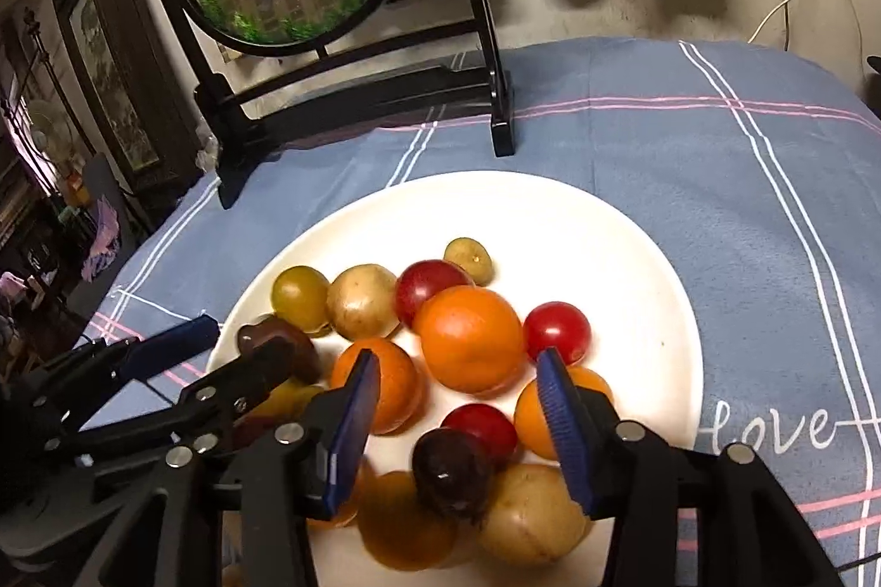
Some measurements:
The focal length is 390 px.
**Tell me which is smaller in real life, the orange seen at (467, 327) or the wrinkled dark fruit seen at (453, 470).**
wrinkled dark fruit

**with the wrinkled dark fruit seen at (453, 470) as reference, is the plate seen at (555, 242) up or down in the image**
up

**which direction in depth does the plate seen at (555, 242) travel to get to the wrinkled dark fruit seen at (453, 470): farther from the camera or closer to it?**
closer

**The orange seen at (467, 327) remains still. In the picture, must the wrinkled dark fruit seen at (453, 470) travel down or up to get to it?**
up

